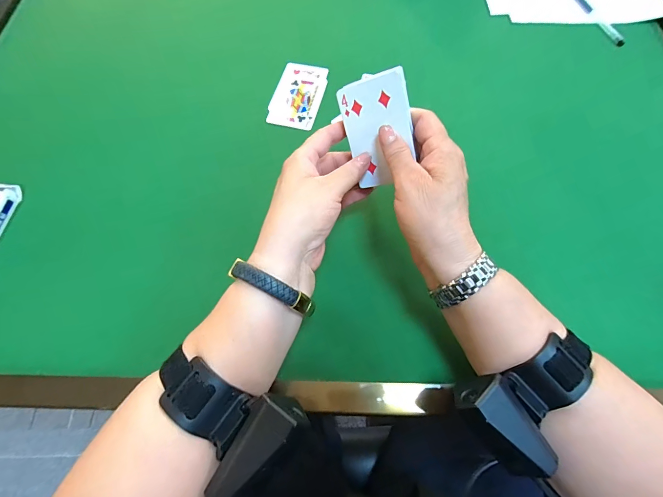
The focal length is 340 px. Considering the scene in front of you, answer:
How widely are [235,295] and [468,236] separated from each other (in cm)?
17.1

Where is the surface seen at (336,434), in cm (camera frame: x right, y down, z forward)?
(0.8, 28.2, 51.1)

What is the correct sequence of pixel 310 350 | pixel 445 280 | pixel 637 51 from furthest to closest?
pixel 637 51, pixel 310 350, pixel 445 280

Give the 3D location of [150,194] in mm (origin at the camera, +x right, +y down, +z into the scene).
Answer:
(-269, -80, 504)

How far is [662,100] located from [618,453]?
0.45 m

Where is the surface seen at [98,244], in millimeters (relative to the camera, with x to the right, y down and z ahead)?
(-305, -5, 444)

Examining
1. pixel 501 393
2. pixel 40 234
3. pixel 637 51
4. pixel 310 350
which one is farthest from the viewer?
pixel 637 51

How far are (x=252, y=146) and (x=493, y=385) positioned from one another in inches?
20.22

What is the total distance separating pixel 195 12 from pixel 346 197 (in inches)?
17.71

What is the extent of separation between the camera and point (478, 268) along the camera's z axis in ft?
0.78

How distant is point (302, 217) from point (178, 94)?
1.383ft

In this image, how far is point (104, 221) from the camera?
0.45 meters

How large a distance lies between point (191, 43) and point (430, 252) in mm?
527

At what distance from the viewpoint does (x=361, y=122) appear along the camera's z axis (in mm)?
292

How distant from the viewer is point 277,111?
16.56 inches

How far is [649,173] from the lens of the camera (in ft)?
1.34

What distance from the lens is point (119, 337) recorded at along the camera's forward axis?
0.44m

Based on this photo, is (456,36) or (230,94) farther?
(230,94)

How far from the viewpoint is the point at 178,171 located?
52.9cm

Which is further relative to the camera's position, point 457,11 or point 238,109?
point 238,109

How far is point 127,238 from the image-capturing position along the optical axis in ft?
1.55

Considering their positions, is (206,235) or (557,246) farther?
(206,235)

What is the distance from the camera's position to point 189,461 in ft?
0.67
